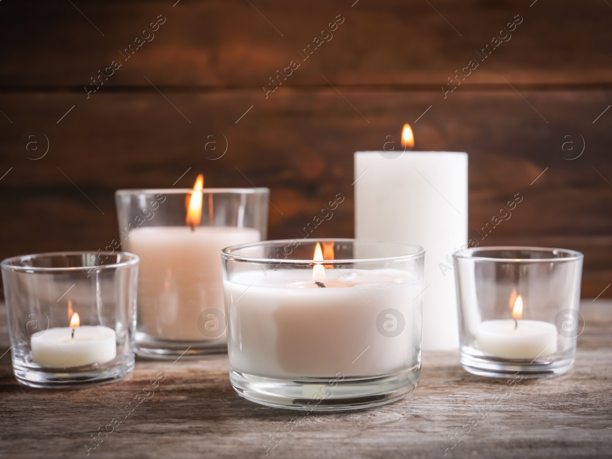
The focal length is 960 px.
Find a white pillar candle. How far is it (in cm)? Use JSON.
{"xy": [420, 221], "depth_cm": 53.6}
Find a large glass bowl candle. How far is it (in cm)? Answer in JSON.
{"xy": [324, 321], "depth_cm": 43.7}
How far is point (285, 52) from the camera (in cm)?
71.9
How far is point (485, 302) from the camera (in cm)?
50.5
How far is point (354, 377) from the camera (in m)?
0.441
